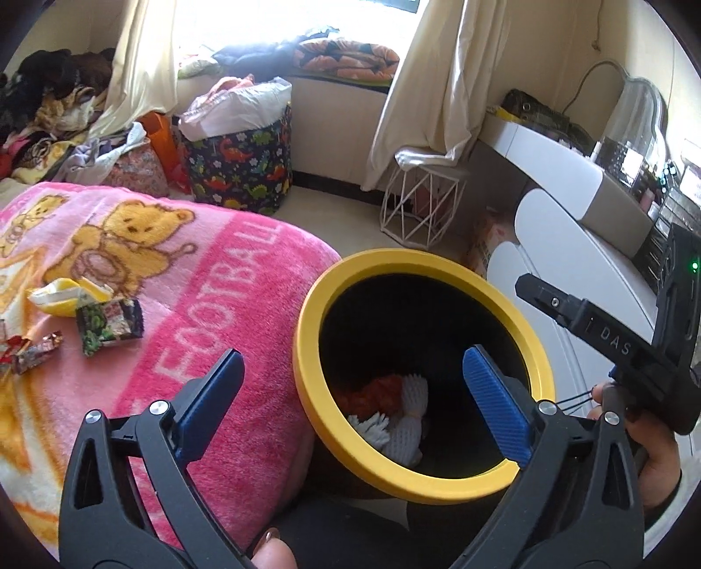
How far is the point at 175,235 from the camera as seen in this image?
0.279 m

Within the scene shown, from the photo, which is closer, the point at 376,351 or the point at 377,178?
the point at 376,351

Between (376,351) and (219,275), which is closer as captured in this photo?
(219,275)

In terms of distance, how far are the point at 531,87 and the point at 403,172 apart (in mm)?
911

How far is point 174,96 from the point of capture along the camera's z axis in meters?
1.043

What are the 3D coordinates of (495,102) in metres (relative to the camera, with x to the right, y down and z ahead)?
(0.737, -0.893, 1.003)

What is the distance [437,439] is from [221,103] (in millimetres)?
1197

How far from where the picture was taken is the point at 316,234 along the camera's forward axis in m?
1.214

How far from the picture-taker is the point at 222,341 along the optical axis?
0.211 meters

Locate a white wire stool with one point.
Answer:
(421,206)

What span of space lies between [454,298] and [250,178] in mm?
1018

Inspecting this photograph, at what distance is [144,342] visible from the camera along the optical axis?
0.595 feet

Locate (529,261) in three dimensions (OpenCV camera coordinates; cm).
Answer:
(48.8, -4.7, 62.0)

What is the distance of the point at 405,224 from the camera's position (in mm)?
1379

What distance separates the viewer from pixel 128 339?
6.75 inches

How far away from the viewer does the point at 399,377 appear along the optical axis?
40.0 centimetres

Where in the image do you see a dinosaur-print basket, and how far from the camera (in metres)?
[239,169], 0.993 metres

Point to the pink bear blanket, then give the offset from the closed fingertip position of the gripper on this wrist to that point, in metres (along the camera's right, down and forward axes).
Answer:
(210,280), offset (-0.144, -0.033, 0.123)

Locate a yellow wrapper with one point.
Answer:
[66,296]

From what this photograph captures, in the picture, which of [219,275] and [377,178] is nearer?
[219,275]

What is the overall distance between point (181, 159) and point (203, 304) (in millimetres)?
1551

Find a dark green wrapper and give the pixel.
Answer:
[110, 326]
